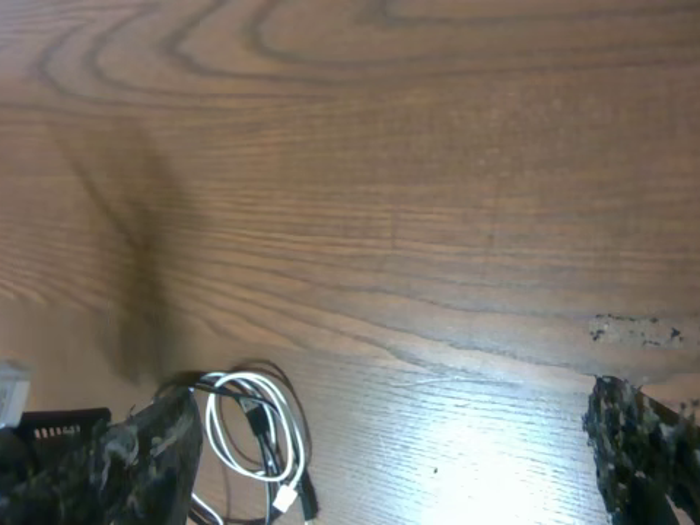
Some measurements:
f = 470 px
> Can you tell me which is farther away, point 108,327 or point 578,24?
point 108,327
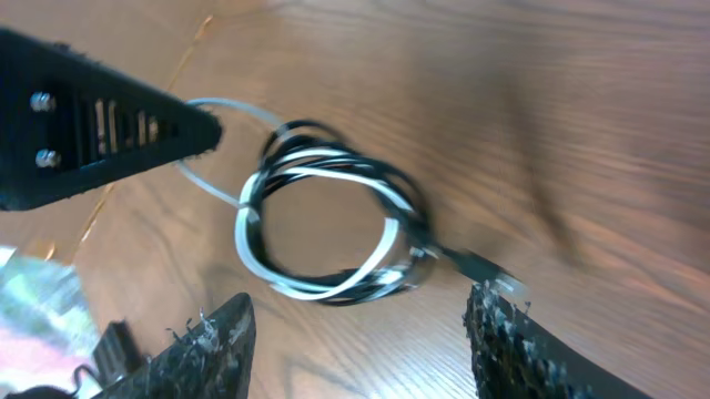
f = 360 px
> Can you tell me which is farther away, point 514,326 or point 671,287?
point 671,287
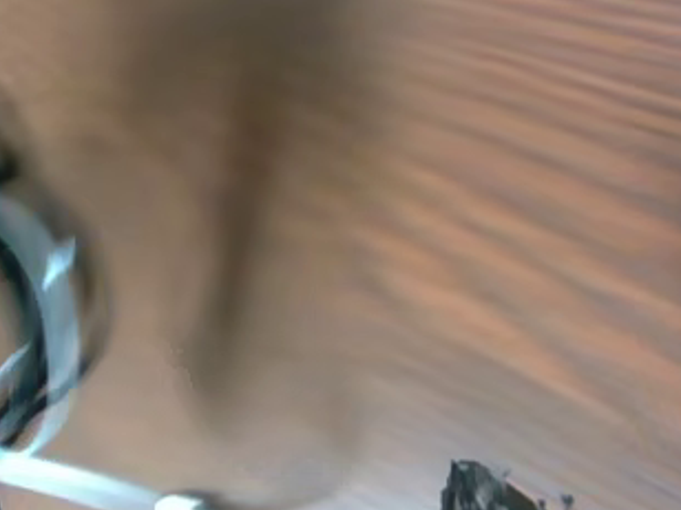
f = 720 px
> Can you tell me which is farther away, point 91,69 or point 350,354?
point 91,69
